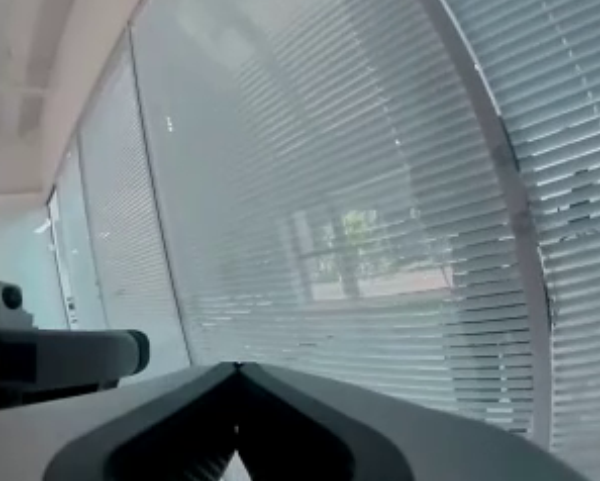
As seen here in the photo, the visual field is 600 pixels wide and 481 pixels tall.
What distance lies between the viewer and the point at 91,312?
199.1cm

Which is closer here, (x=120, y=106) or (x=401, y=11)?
(x=401, y=11)

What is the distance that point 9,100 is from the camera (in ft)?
6.998

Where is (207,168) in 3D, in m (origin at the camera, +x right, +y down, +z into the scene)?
(-0.294, -0.230, 0.926)

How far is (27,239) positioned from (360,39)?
387.2cm

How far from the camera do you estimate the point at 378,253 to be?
0.644 metres

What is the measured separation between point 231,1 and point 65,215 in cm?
237.3

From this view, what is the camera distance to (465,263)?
0.543 metres

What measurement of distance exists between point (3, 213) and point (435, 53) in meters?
4.145

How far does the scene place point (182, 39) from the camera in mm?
914

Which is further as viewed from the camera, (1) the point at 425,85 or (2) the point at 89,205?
(2) the point at 89,205

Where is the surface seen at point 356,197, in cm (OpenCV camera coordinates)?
(12.2, -9.2, 65.3)

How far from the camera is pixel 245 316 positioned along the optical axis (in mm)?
922

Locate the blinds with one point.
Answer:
(572, 116)

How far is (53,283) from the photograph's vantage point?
2.805 meters

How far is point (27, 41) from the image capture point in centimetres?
167.7

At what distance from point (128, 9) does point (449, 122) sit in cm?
154.3
